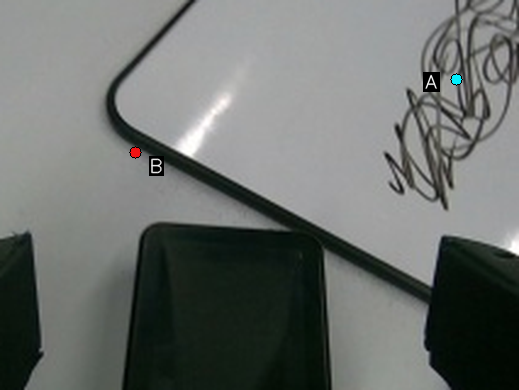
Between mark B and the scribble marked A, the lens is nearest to mark B.
